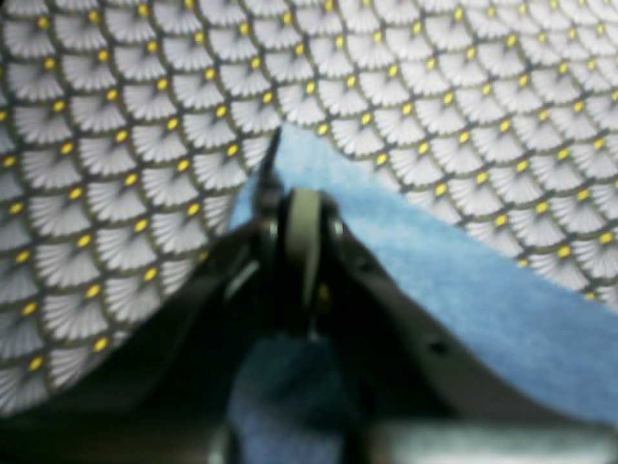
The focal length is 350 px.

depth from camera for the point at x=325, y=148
It's about 20.9 centimeters away.
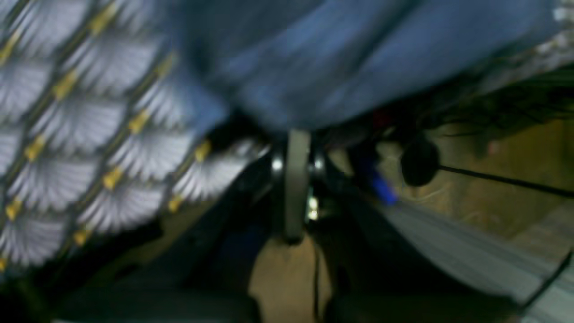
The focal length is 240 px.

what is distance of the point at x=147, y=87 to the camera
I'd estimate 10.4 centimeters.
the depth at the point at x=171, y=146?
Maybe 11.1 centimeters.
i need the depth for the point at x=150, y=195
Its depth is about 11.1 centimeters.
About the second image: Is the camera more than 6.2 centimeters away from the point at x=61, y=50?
yes
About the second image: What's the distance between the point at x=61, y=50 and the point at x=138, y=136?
approx 4.1 centimeters
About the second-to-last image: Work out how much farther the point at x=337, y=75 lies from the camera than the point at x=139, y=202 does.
Around 4.0 centimeters deeper.
